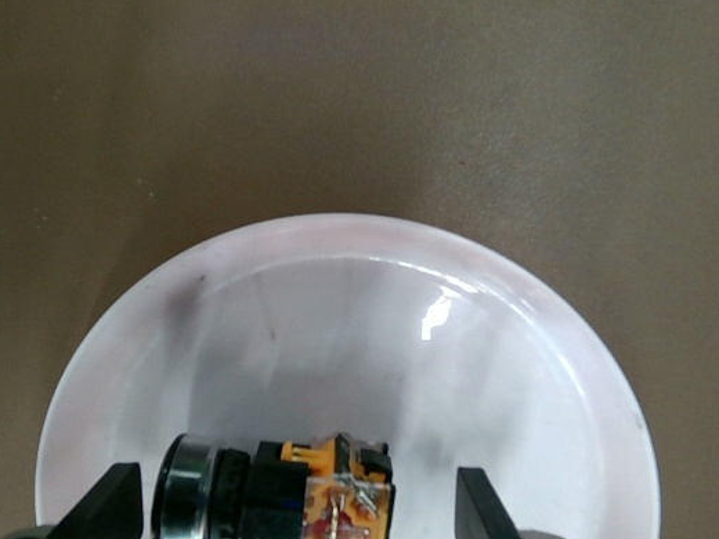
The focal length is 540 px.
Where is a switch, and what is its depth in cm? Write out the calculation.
Pixel: (310, 512)
Endpoints: (155, 496), (391, 518)
Size in pixels = √((391 − 155)² + (518 − 496)²) = 237 px
Real size ≈ 6.5 cm
Distance from the camera = focal length × real size / size in pixels = 540 × 6.5 / 237 = 14.8 cm
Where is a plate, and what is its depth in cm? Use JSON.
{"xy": [350, 326], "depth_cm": 16.4}
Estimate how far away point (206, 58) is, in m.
0.159
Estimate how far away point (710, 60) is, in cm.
15.3
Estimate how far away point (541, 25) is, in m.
0.153
